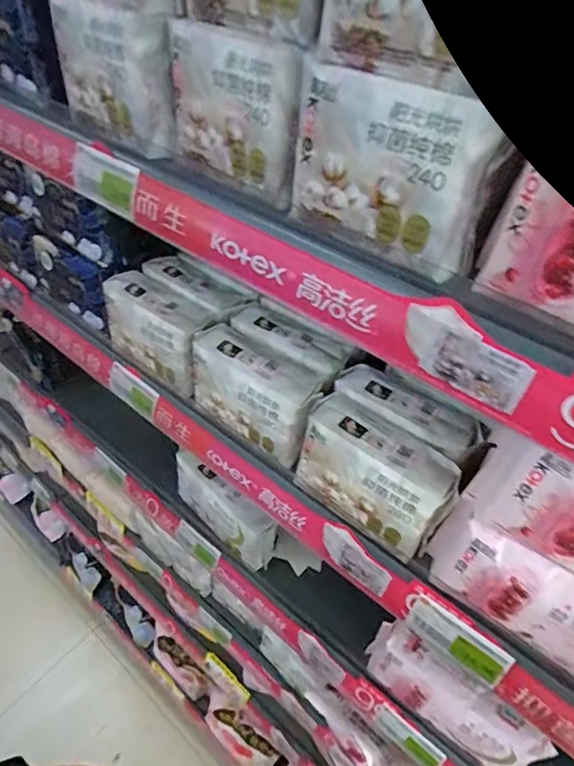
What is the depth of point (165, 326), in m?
0.506
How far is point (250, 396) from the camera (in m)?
0.447
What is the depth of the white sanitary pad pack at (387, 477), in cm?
42.1
